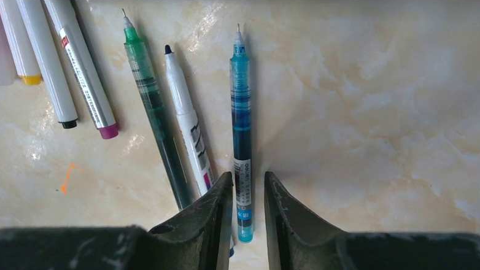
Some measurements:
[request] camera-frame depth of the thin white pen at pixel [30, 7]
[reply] 125 mm
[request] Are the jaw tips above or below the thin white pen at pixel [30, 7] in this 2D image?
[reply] Below
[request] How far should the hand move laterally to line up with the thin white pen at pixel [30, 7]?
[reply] Left 103 mm
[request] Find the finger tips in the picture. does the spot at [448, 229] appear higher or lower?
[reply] Lower
